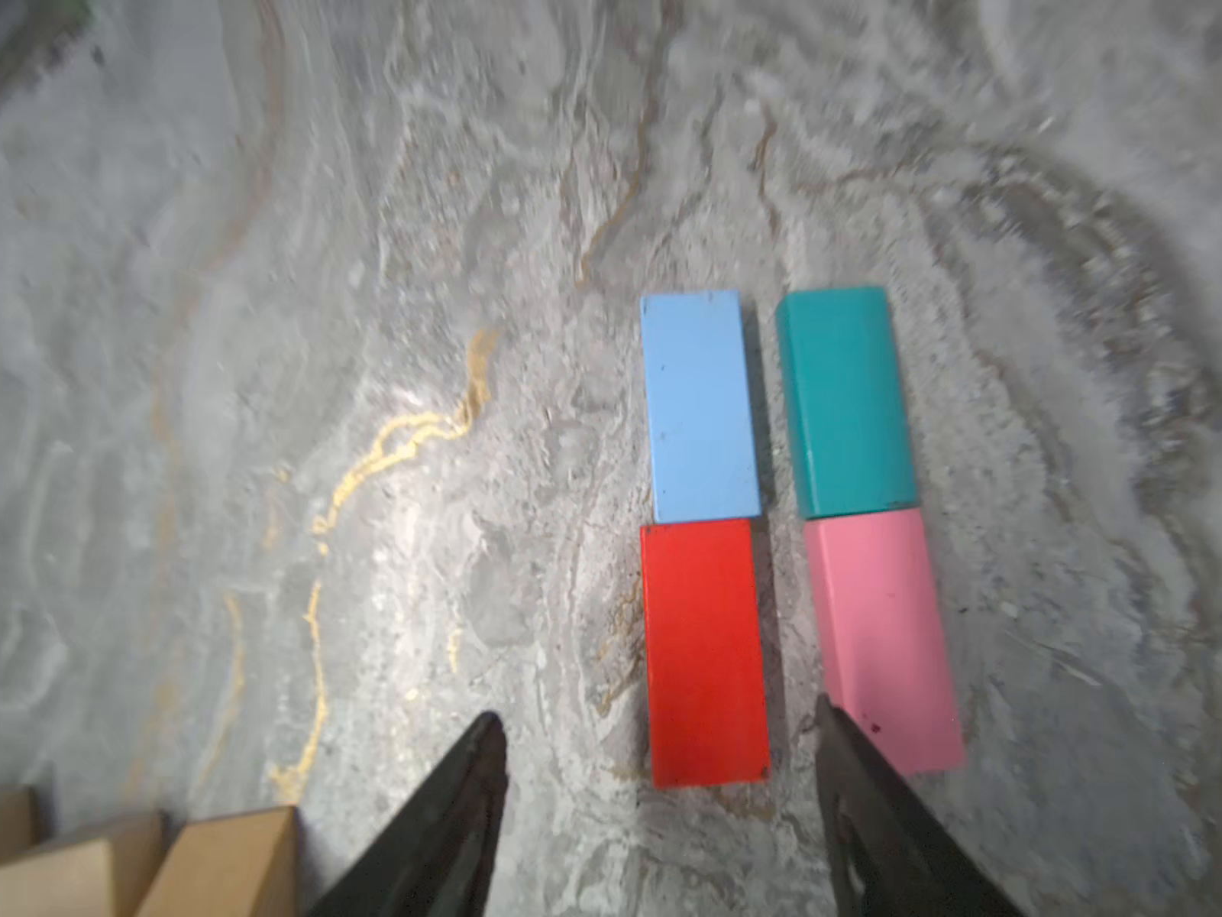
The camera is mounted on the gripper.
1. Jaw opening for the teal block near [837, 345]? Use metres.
about 0.032 m
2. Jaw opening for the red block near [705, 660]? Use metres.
about 0.029 m
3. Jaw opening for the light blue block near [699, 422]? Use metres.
about 0.027 m
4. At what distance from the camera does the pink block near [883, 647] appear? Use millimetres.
about 131 mm
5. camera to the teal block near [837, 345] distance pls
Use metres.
about 0.142 m
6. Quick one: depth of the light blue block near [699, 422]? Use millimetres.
about 138 mm
